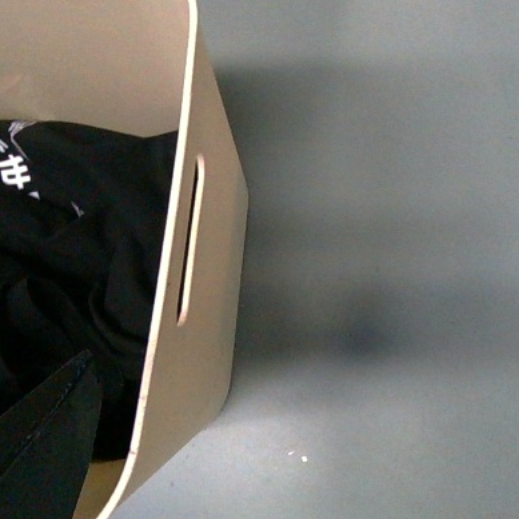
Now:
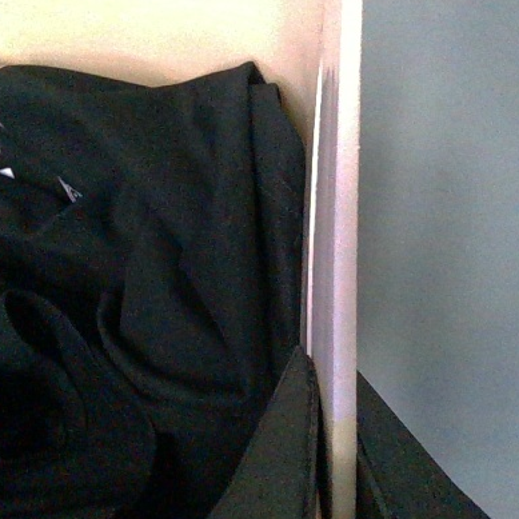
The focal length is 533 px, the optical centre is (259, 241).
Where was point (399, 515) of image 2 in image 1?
on the gripper
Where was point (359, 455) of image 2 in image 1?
on the gripper
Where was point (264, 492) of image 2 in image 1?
on the gripper
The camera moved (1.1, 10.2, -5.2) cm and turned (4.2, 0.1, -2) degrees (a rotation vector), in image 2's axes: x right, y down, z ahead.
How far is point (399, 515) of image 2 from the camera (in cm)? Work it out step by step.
Match in image 1: it moves with the camera, so can't triangulate
Estimated depth ≈ 6.3 cm
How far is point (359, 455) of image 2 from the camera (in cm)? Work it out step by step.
Match in image 1: it moves with the camera, so can't triangulate
Estimated depth ≈ 7.3 cm
